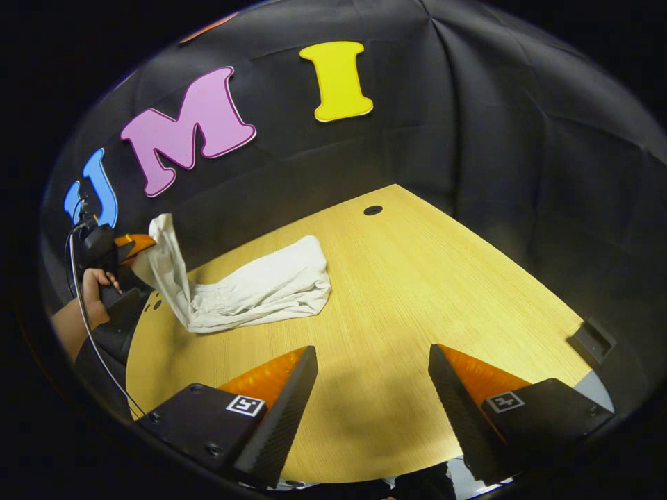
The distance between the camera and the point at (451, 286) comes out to 32 centimetres.
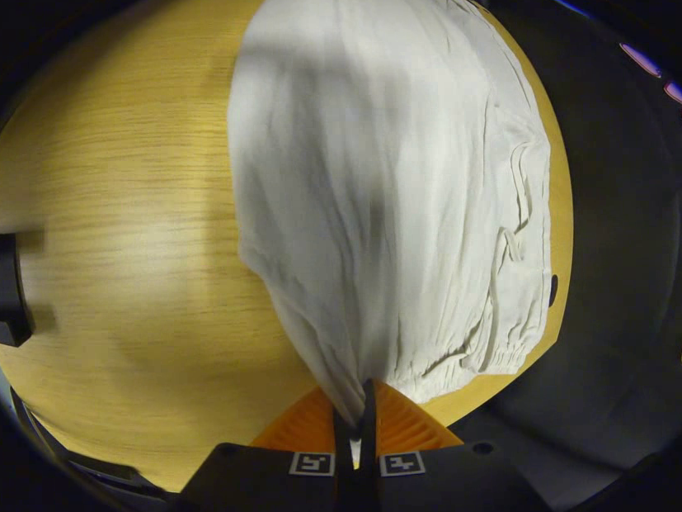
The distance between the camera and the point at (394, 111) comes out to 13 centimetres.
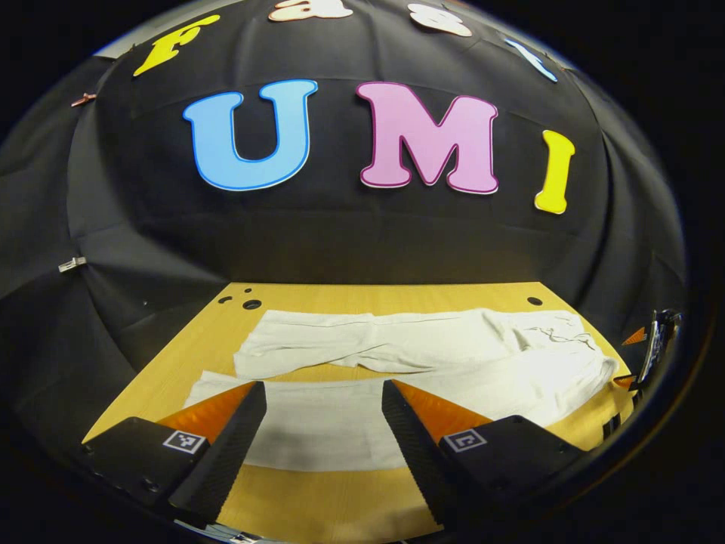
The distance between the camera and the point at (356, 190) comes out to 51 centimetres.
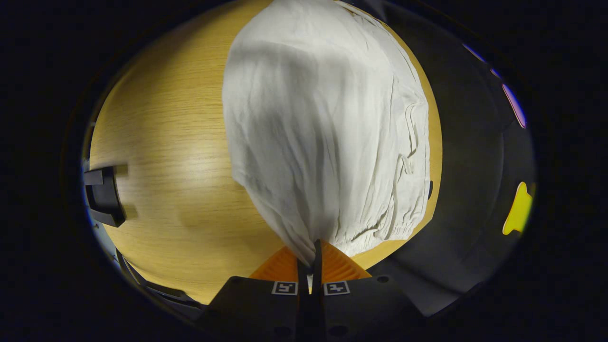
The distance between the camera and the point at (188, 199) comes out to 10 centimetres.
